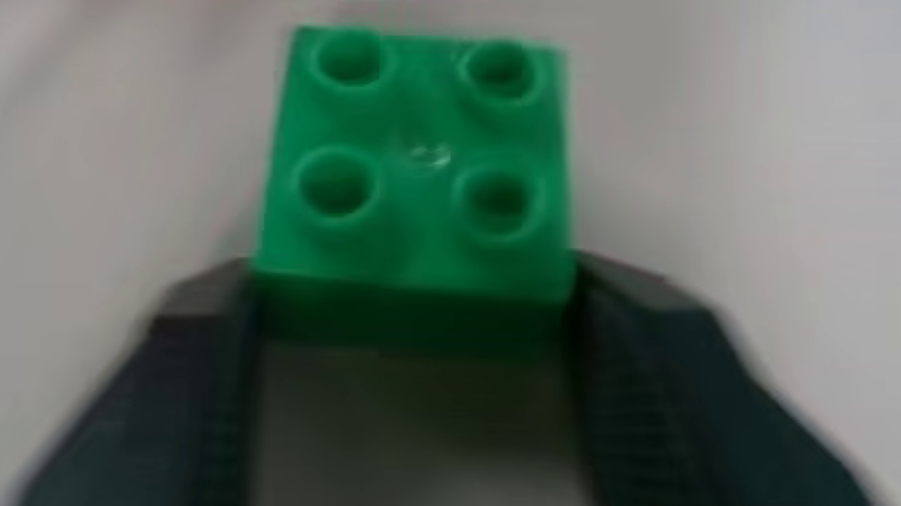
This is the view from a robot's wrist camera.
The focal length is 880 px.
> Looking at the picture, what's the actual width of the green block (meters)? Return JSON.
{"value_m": 0.030}
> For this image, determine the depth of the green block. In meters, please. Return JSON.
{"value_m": 0.086}
